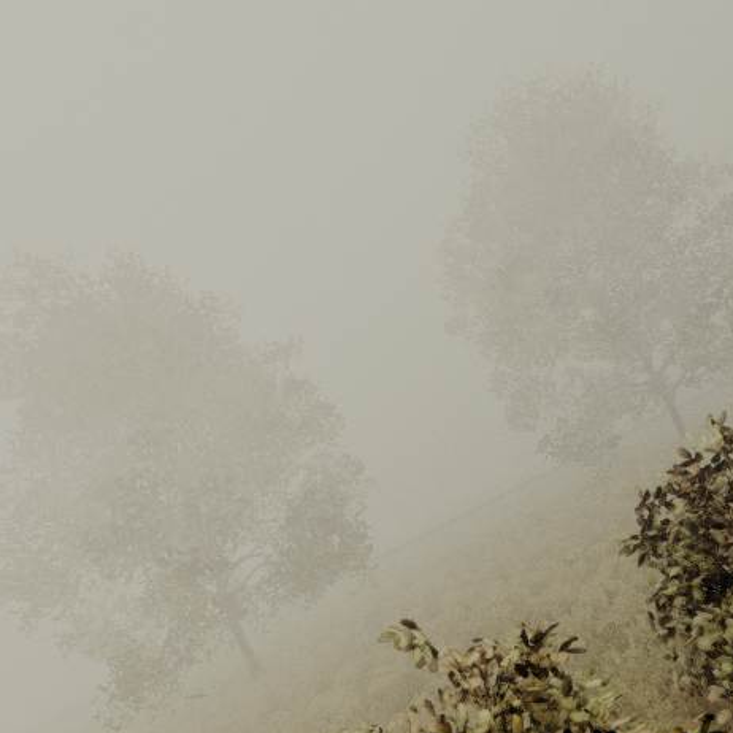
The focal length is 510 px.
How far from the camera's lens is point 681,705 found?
5.32m

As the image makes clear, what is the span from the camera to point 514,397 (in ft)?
97.2

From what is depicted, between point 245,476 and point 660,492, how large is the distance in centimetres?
2031

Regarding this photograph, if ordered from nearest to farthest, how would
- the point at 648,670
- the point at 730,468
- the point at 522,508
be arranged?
the point at 730,468, the point at 648,670, the point at 522,508

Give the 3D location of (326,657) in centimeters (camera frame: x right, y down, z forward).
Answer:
(-127, 932, 1581)

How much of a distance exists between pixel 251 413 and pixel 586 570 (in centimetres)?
1556

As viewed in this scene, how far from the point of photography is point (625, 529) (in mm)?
14328

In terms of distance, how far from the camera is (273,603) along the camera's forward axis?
1825 centimetres

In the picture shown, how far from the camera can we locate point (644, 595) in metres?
9.24

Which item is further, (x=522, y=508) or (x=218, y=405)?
(x=522, y=508)

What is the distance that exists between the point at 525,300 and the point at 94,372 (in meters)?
17.8

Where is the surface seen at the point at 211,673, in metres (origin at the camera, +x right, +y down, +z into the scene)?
(-7.21, 14.45, 23.50)

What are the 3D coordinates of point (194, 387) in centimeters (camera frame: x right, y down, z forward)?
(-743, 101, 2250)

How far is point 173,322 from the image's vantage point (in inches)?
782

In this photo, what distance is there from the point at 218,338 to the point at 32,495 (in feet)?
30.2

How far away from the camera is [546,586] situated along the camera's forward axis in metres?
13.0

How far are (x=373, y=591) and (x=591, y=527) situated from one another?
13606 mm

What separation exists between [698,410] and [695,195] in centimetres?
1627

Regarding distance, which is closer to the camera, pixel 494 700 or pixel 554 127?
pixel 494 700

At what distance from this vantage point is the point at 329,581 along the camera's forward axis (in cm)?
2078

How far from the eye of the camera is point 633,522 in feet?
47.0

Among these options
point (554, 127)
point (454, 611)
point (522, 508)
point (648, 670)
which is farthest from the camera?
point (522, 508)
